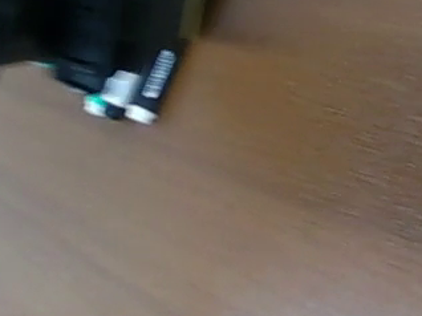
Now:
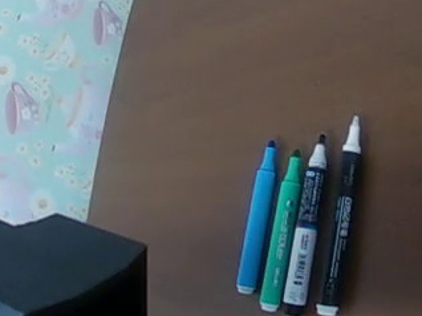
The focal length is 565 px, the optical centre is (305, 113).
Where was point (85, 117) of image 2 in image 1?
out of view
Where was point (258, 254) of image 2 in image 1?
hidden
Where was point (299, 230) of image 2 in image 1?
hidden
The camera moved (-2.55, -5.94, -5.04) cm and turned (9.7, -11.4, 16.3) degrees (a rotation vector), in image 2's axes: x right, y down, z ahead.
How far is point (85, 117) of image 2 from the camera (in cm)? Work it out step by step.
Same point in image 1: out of view, so can't triangulate
Estimated depth ~ 75.1 cm
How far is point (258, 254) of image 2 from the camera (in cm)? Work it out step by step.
Same point in image 1: hidden, so can't triangulate
Estimated depth ~ 41.9 cm
